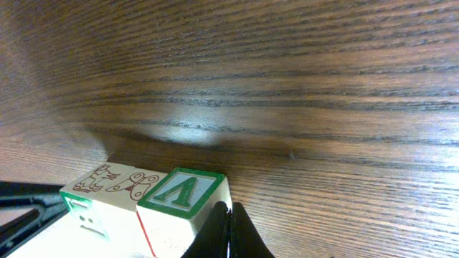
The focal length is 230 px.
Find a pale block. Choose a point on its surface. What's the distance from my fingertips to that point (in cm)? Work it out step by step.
Where the fingertips would meet: at (226, 213), depth: about 9.5 cm
Pale block: at (174, 207), depth: about 9.0 cm
Ahead = object depth - fingertip depth = 9.0 - 9.5 = -0.5 cm
Right of the fingertips: about -2.0 cm
Down from the fingertips: about -0.4 cm
Distance = sqrt(ahead^2 + right^2 + down^2) = sqrt((-0.5)^2 + (-2.0)^2 + (-0.4)^2) = 2.1 cm
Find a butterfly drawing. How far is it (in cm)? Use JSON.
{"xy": [136, 185], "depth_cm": 11.7}
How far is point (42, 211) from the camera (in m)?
0.13
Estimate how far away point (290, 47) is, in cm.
7.3
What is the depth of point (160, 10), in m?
0.09
